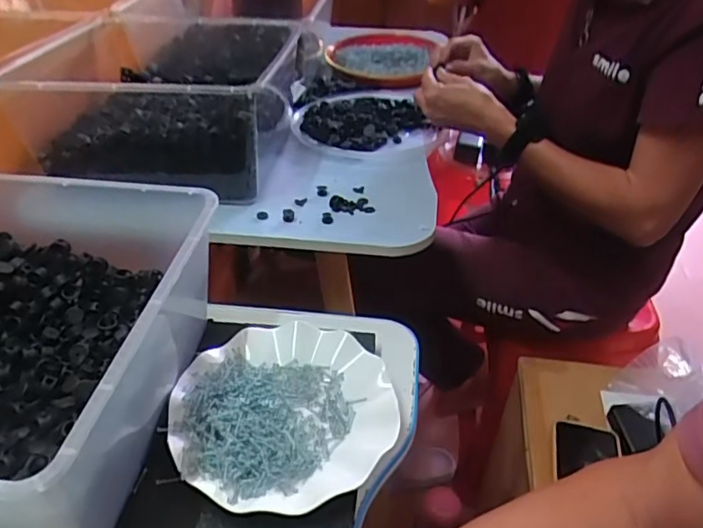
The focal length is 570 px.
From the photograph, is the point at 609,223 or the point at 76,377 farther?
the point at 609,223

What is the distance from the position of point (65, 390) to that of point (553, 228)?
25.66 inches

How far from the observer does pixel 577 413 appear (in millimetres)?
740

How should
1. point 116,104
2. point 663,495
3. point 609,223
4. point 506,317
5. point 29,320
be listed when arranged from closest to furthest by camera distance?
point 663,495, point 29,320, point 609,223, point 116,104, point 506,317

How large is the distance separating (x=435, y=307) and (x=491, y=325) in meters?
0.10

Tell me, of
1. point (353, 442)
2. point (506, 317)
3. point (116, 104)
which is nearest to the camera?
point (353, 442)

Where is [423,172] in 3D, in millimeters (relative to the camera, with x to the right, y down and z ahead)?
(94, -119, 741)

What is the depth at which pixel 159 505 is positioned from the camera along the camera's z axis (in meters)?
0.43

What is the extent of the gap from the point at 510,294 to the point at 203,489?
1.756 feet

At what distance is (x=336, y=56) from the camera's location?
105.0 centimetres

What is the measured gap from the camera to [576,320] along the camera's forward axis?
805 mm

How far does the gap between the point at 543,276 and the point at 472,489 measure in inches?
18.70

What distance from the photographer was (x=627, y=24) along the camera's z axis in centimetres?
64.0

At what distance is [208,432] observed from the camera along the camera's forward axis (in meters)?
0.45

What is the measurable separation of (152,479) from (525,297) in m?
0.56

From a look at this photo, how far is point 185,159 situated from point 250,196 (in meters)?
0.08

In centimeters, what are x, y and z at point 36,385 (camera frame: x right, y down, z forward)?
(-26.3, 10.1, 47.3)

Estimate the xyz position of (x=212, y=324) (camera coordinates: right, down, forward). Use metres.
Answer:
(-0.144, 0.062, 0.585)

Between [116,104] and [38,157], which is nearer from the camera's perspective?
[38,157]

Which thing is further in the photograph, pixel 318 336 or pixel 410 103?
pixel 410 103

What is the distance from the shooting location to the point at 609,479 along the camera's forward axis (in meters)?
0.38

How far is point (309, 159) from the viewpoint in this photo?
770 millimetres

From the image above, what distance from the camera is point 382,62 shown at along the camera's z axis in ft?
3.41
